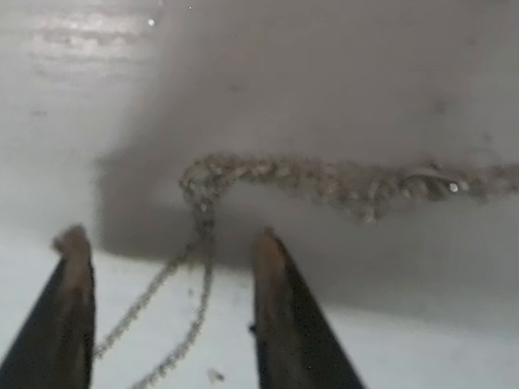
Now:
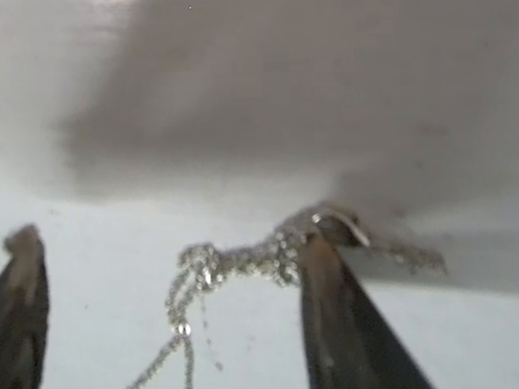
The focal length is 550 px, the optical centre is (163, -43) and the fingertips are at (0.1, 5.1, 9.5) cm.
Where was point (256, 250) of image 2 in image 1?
[290, 159]
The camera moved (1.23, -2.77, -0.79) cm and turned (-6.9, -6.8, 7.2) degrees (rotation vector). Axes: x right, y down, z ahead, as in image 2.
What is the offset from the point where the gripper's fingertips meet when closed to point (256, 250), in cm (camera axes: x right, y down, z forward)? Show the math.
Same point in image 1: (290, 159)
Lens distortion: small
With the camera's turn undone = (290, 159) rotated by (6.9, 6.8, -7.2) degrees = (376, 71)
Disparity in y = 71 - 250 = -179 px
Pixels from centre = 71 - (-43) = 114 px
Depth = (focal length * move down - pixels from centre * move ahead) / disparity = (550 * (-2.77) - 114 * (-0.79)) / (-179) = (-1523.5 - (-90.06)) / (-179) = -1433.44 / (-179) = 8.0 cm
Right of the camera ≈ 1.3 cm
Down from the camera ≈ 4.0 cm
Offset = (right, down, depth) - fingertips = (1.3, 4.0, 8.0) - (0.1, 5.1, 9.5) = (1.2, -1.1, -1.5) cm
Between the fingers? maybe
